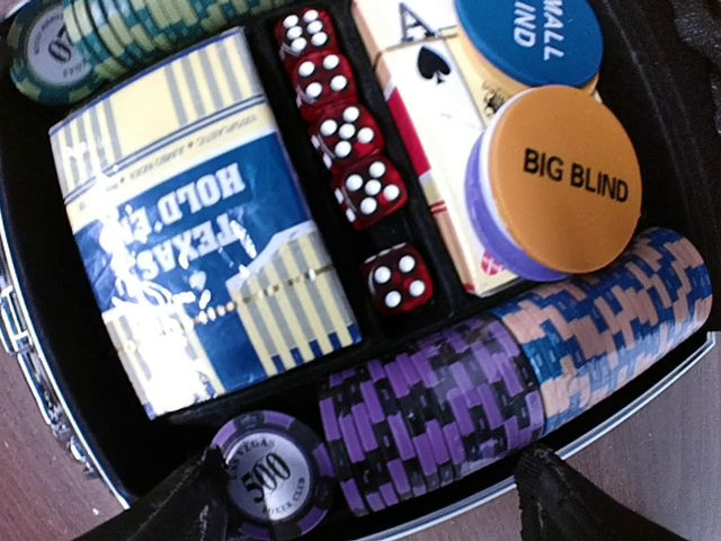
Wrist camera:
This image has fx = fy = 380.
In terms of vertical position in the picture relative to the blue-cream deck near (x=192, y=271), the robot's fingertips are further down.
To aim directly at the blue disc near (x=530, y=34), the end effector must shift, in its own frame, up.
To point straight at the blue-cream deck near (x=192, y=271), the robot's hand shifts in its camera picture up.
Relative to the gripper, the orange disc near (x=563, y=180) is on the right.
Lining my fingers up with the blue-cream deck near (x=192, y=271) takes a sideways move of 4.4 centimeters left.
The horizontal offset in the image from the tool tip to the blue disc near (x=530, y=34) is 4.3 centimeters right.
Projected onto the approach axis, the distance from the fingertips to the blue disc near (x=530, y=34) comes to 3.9 centimeters.
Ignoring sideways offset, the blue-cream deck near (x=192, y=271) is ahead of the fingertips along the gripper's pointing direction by 1.7 centimeters.
